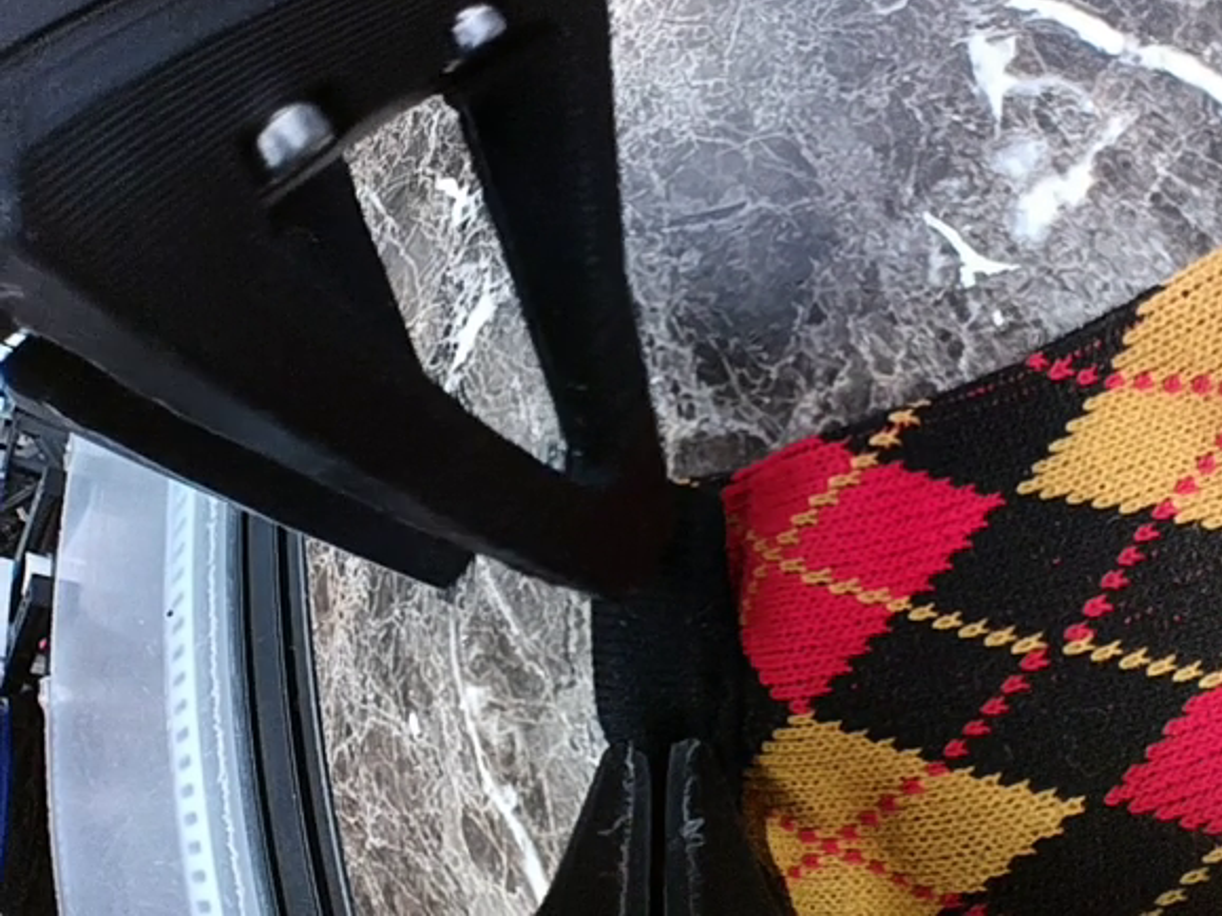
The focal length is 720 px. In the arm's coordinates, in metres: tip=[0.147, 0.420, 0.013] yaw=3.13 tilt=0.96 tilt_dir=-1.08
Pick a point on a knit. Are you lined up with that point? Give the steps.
Knit: at (1043, 598)
Spot straight below the gripper: (658, 778)
Error right in the image ≈ 0.053 m
Error up in the image ≈ 0.022 m
Image right, in the arm's axes = (cos(yaw), sin(yaw)) = (cos(3.13), sin(3.13)) = (-1.000, 0.012)
Image up, in the arm's axes = (-sin(yaw), cos(yaw)) = (-0.012, -1.000)
Move = error right × image right + error up × image up = 0.053 × (-1.000, 0.012) + 0.022 × (-0.012, -1.000) = (-0.053, -0.021) m
Goal = tip + move = (0.147, 0.420) + (-0.053, -0.021) = (0.094, 0.399) m
Length of the move = √((-0.053)² + (-0.021)²) = 0.057 m
Lined up (within 0.02 m)? 0.057 ≥ 0.02, so no
